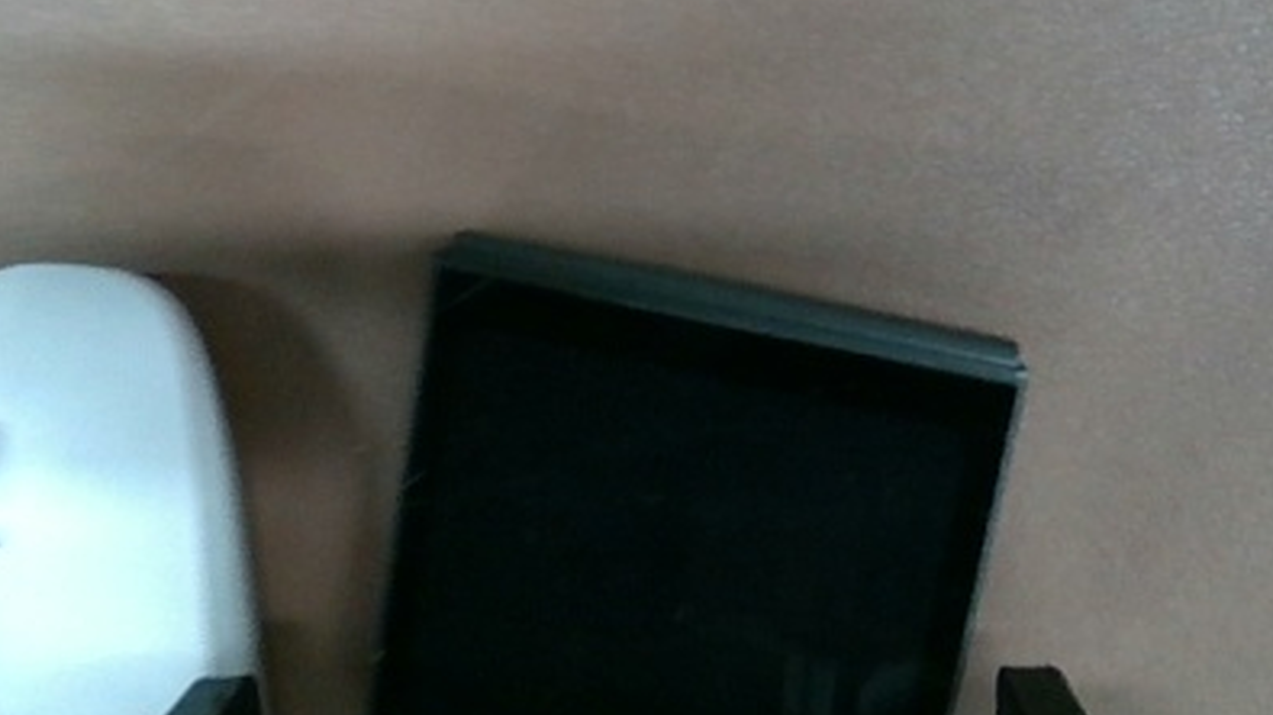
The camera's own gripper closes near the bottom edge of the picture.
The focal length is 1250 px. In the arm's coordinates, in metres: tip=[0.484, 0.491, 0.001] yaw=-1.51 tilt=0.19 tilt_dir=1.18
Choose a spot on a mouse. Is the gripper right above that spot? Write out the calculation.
Mouse: at (14, 594)
Going straight down, the gripper lands at: (631, 697)
Error right in the picture ≈ -0.071 m
Error up in the picture ≈ 0.019 m
Picture right, in the arm's axes = (cos(yaw), sin(yaw)) = (cos(-1.51), sin(-1.51)) = (0.061, -0.998)
Picture up, in the arm's axes = (-sin(yaw), cos(yaw)) = (0.998, 0.061)
Move = error right × picture right + error up × picture up = -0.071 × (0.061, -0.998) + 0.019 × (0.998, 0.061) = (0.015, 0.072) m
New position = tip + move = (0.484, 0.491) + (0.015, 0.072) = (0.499, 0.563) m
Distance to move = √(0.015² + 0.072²) = 0.074 m
Lined up (within 0.02 m)? 0.074 ≥ 0.02, so no
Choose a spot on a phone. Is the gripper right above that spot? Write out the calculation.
Phone: at (691, 594)
Going straight down, the gripper lands at: (631, 697)
Error right in the picture ≈ 0.010 m
Error up in the picture ≈ 0.019 m
Picture right, in the arm's axes = (cos(yaw), sin(yaw)) = (cos(-1.51), sin(-1.51)) = (0.061, -0.998)
Picture up, in the arm's axes = (-sin(yaw), cos(yaw)) = (0.998, 0.061)
Move = error right × picture right + error up × picture up = 0.010 × (0.061, -0.998) + 0.019 × (0.998, 0.061) = (0.020, -0.009) m
New position = tip + move = (0.484, 0.491) + (0.020, -0.009) = (0.504, 0.482) m
Distance to move = √(0.020² + (-0.009)²) = 0.022 m
Lined up (within 0.02 m)? 0.022 ≥ 0.02, so no
